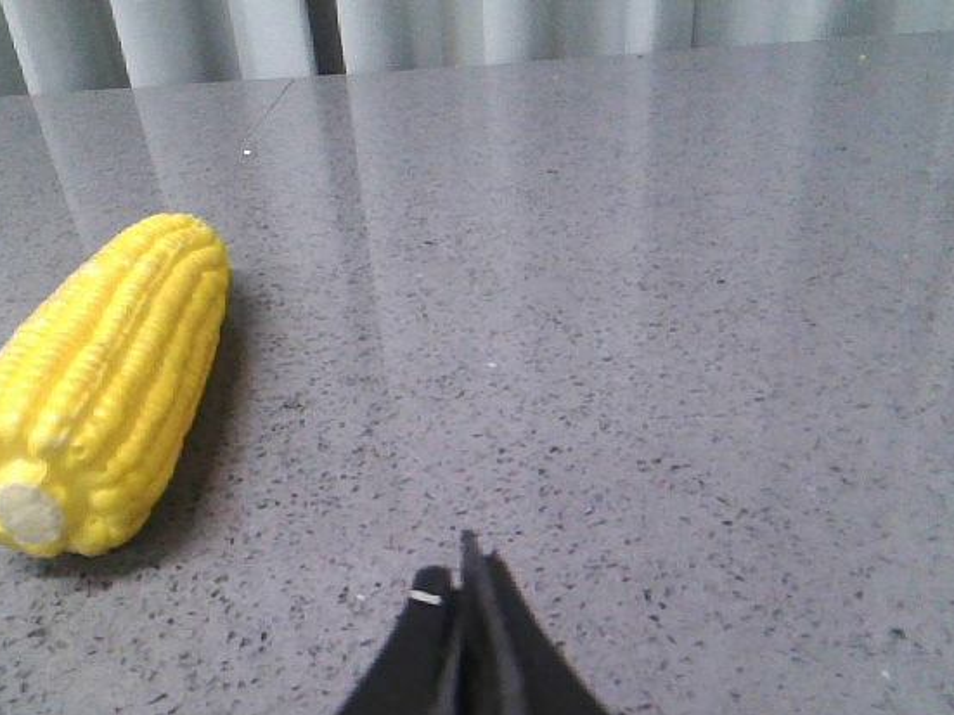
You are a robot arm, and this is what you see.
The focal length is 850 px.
Compute the depth of the corn in camera coordinates. (in cm) Just the number.
Answer:
20.3
Is the target, the corn, left or right of where the fingers are?
Answer:
left
